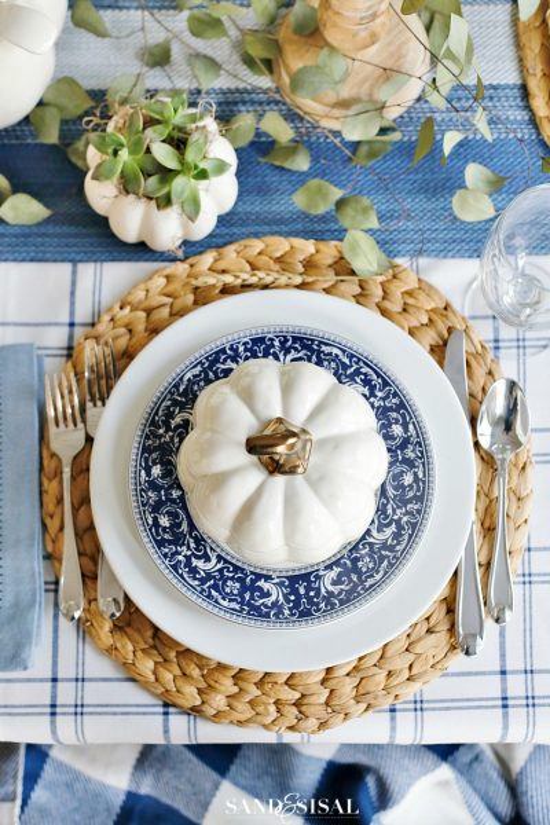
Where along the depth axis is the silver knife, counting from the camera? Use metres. ~1.092 m.
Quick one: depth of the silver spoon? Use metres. ~1.112 m.
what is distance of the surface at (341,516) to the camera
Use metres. ~1.008 m.
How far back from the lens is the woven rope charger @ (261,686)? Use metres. ~1.090 m.
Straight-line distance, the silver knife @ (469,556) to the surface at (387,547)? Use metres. ~0.075 m.
